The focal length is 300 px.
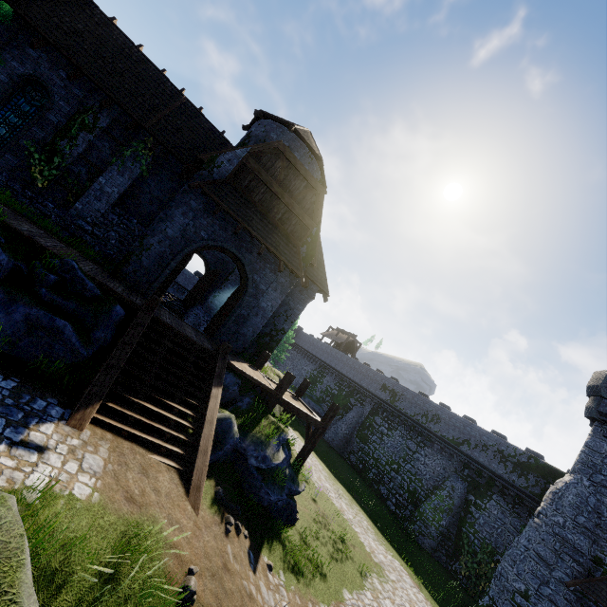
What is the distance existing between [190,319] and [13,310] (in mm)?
14172

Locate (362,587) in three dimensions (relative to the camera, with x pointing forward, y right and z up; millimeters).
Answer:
(11891, 2322, -11129)

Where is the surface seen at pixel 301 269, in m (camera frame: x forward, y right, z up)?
(14.31, -0.11, 1.59)

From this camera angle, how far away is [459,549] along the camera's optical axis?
22375mm

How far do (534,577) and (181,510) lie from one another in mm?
20642

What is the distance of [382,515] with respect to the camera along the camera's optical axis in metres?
22.8

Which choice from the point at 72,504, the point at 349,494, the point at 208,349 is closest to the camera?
the point at 72,504

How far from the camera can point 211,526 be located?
7.06 meters

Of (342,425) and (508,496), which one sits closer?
(508,496)

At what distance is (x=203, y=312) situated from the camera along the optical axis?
2123 centimetres

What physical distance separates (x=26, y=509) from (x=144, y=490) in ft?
7.48

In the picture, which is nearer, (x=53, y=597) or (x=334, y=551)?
(x=53, y=597)

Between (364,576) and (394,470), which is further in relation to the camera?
(394,470)

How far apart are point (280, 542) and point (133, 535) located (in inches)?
293

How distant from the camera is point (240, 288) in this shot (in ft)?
46.4

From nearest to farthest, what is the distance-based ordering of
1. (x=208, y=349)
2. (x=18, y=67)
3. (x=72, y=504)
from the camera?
1. (x=72, y=504)
2. (x=208, y=349)
3. (x=18, y=67)

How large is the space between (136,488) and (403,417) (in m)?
30.2

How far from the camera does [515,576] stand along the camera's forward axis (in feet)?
54.7

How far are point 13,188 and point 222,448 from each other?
13.1 m

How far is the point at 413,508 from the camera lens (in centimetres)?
2614

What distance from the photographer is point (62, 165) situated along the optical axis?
41.5 ft

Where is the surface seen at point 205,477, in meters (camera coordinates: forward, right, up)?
(7.55, -2.44, -4.33)

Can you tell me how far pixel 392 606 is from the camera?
12.1 m
